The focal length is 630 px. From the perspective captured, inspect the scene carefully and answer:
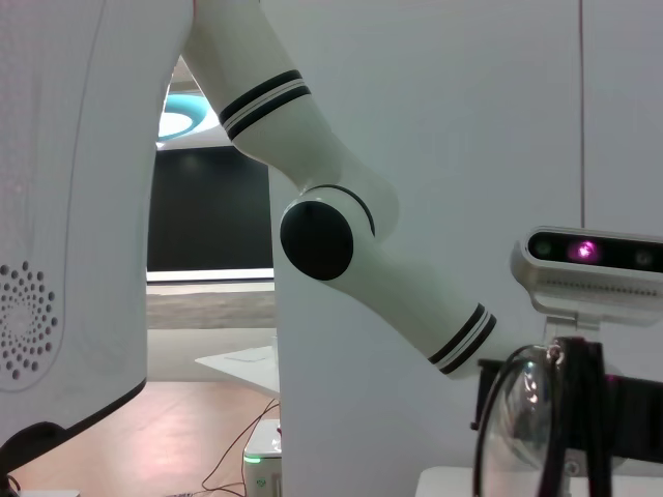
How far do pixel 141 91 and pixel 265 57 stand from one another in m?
0.13

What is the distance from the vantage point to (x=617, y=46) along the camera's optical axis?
2.022 ft

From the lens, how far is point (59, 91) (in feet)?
0.79

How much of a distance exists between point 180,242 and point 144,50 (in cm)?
276.9

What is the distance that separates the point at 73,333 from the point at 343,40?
19.45 inches

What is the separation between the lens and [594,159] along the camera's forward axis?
0.63 meters

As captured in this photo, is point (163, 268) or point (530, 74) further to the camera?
point (163, 268)

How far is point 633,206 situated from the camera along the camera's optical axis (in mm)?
629

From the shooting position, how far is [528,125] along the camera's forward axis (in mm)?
636

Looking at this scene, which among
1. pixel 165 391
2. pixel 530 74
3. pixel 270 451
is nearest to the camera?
pixel 530 74

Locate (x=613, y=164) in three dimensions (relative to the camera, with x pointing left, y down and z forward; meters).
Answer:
(-0.273, -0.086, 0.628)

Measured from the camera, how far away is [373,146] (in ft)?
2.18

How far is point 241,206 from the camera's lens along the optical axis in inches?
114.93

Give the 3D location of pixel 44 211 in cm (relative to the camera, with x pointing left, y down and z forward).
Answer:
(10.8, -1.4, 23.3)

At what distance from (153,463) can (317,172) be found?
162.0cm

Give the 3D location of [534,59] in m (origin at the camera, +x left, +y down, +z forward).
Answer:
(-0.194, -0.190, 0.629)

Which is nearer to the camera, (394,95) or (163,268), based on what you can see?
(394,95)

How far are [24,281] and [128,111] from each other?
99 millimetres

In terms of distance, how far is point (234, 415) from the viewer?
211.9 cm

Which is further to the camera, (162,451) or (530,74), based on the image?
(162,451)

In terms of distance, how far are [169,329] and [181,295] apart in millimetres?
265

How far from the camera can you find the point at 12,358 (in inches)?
8.54

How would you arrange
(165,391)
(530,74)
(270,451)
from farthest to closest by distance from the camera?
(165,391) > (270,451) > (530,74)
